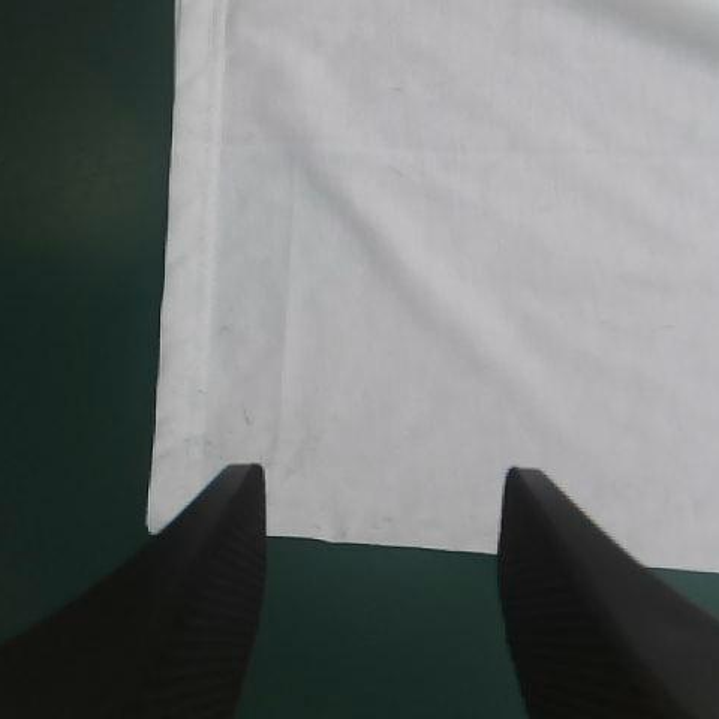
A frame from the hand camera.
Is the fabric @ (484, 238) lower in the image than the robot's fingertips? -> no
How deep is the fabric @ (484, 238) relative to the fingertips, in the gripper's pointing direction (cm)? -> 18.9 centimeters
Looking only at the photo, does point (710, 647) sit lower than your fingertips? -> yes
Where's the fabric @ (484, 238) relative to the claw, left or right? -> right
